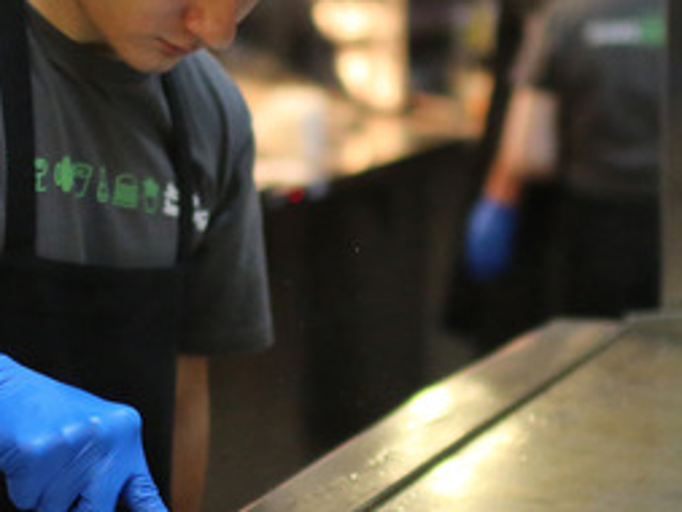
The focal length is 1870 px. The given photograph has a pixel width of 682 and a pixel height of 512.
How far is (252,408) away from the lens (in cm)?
245

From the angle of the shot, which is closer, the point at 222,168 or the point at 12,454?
the point at 12,454

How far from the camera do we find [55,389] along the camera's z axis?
138 centimetres

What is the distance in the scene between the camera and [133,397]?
1752 mm

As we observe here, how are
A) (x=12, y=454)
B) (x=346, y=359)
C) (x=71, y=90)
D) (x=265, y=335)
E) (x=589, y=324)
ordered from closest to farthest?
(x=12, y=454)
(x=71, y=90)
(x=265, y=335)
(x=589, y=324)
(x=346, y=359)

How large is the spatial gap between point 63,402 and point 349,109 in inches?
186

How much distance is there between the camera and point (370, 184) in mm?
5037

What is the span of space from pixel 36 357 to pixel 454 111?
5.09 metres

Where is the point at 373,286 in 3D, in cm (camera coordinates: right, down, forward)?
(9, 8, 500)

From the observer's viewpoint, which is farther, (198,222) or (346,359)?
(346,359)

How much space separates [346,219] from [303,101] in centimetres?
38

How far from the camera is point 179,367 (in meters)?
1.99

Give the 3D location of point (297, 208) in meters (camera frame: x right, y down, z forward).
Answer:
(-0.10, -0.11, 4.46)

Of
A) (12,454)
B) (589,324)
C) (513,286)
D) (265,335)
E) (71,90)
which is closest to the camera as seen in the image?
(12,454)

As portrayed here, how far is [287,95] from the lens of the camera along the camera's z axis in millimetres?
5126

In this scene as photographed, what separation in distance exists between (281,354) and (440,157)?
3.32 m

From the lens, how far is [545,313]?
14.3 ft

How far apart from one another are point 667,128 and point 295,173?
2.14 meters

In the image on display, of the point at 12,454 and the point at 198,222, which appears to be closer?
the point at 12,454

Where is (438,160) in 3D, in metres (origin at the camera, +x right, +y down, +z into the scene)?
(0.29, -0.29, 5.60)

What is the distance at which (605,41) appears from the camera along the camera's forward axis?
3929 mm

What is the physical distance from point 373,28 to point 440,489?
5.43 metres

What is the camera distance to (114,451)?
138 cm
